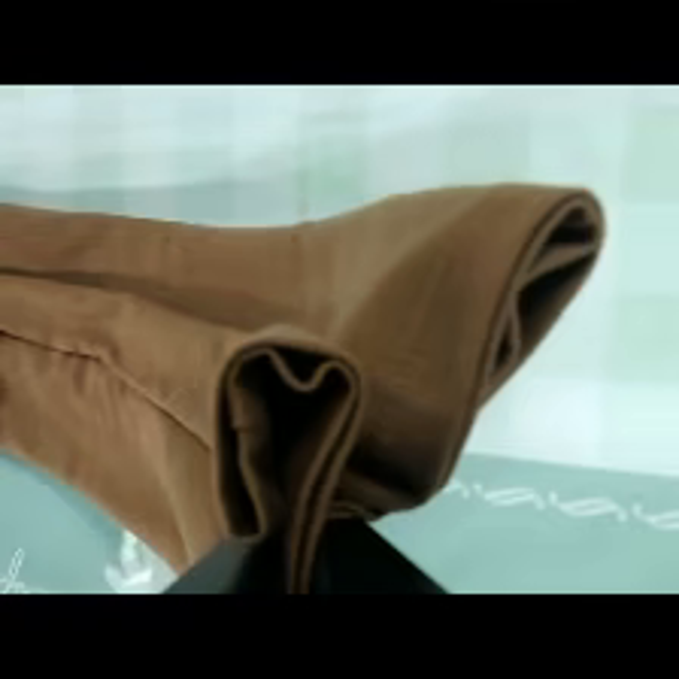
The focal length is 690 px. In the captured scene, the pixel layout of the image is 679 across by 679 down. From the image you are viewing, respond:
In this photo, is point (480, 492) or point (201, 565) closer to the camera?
point (201, 565)

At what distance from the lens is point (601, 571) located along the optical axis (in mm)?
322

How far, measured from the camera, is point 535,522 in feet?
1.091

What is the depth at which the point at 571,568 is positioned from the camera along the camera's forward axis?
327 millimetres

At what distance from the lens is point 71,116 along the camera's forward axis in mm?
434

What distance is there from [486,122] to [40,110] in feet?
0.926

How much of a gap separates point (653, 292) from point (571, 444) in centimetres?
7.6

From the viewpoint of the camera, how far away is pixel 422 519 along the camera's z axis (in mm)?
356

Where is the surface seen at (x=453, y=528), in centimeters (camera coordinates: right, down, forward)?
(8.0, 7.7, 35.0)

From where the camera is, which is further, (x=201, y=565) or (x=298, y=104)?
(x=298, y=104)

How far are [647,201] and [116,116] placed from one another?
296 mm

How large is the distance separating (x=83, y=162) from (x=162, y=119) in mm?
64

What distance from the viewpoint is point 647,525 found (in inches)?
12.26

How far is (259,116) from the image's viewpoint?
37.8 cm

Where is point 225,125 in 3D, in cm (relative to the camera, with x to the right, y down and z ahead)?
(-3.8, -14.0, 38.7)

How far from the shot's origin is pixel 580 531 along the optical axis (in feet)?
1.063

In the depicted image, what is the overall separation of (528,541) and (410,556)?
0.198 feet

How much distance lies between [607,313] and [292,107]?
190mm

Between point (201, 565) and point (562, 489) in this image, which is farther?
point (562, 489)

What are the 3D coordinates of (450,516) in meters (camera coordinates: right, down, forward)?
(0.078, 0.070, 0.350)

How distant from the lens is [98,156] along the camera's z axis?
0.429 meters
